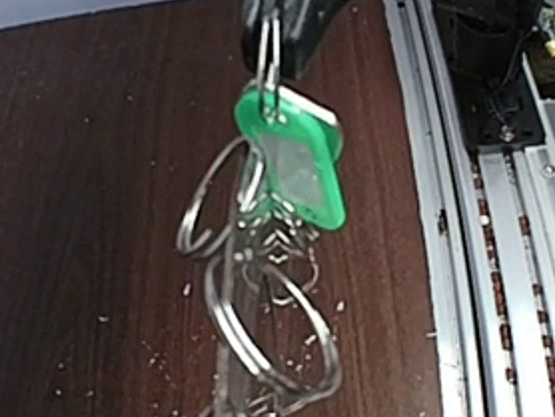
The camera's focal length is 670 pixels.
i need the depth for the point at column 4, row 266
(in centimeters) 53.9 cm
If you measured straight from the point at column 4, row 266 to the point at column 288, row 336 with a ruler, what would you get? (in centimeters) 25.2 cm
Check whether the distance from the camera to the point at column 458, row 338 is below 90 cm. Yes
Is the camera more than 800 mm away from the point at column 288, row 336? No
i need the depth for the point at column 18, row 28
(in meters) 0.735 m
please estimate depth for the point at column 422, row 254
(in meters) 0.496 m
